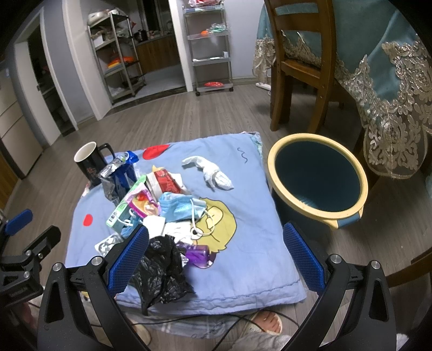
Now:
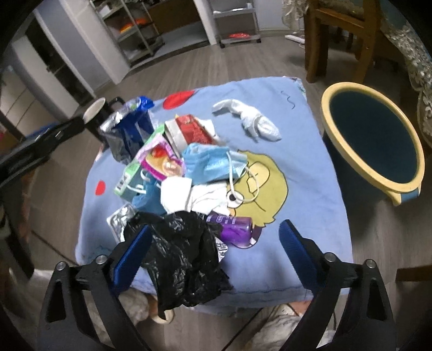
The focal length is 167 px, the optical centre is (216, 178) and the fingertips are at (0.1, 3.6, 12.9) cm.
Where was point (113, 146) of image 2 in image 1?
[106, 188]
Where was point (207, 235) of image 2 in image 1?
[175, 249]
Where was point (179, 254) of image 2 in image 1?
[157, 267]
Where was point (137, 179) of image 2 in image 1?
[125, 215]
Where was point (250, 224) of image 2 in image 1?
[207, 249]
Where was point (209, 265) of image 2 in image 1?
[177, 270]
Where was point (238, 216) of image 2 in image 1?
[198, 244]
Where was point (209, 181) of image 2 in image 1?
[177, 219]
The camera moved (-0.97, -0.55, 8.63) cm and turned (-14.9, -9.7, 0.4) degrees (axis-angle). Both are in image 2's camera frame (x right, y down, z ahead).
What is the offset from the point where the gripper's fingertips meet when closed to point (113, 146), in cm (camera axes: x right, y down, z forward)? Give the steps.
Match in image 1: (106, 188)
Lens distortion: too large to triangulate
Depth by eye ≈ 20.5 cm
Right of the camera ≈ -14.9 cm
Down from the camera ≈ -4.6 cm
Offset = (right, down, depth) - fingertips = (-14.9, -4.6, 20.5) - (0.1, 3.6, 12.9) = (-15.0, -8.2, 7.6) cm
If I closed now, would that point be between the fingertips? no
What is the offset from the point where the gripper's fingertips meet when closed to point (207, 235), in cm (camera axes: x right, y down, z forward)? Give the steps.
Match in image 1: (175, 249)
Lens distortion: too large to triangulate
Depth by eye ≈ 11.4 cm
Right of the camera ≈ -0.7 cm
Down from the camera ≈ 4.1 cm
Offset = (right, down, depth) - fingertips = (-0.7, 4.1, 11.4) - (0.1, 3.6, 12.9) = (-0.8, 0.5, -1.5) cm
If I closed now, would that point be between the fingertips? yes
